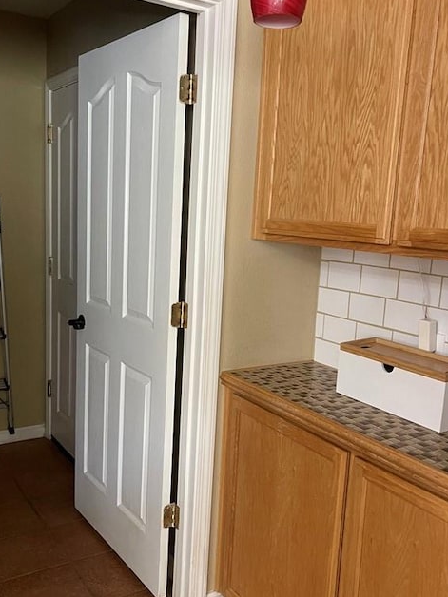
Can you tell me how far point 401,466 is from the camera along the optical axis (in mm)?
1520

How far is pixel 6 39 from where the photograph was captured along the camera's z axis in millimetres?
3424

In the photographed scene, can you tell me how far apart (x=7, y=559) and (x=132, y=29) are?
7.48 feet

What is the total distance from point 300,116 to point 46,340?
93.9 inches

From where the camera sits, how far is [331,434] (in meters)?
1.72

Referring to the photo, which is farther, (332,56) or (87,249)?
(87,249)

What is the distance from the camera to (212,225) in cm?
202

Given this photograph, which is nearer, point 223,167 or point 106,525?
point 223,167

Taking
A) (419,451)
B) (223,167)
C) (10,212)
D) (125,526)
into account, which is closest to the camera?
(419,451)

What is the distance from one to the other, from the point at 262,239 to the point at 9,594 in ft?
5.35

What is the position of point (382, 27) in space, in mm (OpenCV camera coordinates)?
(416, -713, 1668)

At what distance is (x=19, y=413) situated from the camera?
3.73m

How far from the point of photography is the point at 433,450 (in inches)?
62.1

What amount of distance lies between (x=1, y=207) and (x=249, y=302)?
199cm

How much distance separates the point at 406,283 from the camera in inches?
81.3

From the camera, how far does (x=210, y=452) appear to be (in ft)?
7.12

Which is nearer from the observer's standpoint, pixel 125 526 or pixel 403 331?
pixel 403 331

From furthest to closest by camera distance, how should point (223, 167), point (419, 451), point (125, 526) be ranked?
point (125, 526) > point (223, 167) > point (419, 451)

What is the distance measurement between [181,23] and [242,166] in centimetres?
49

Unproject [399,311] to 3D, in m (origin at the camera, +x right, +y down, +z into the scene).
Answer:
(0.58, 0.04, 2.10)

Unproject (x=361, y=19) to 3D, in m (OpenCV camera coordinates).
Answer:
(0.38, -0.76, 1.73)

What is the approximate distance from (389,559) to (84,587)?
52.5 inches

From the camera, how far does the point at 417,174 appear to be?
160cm
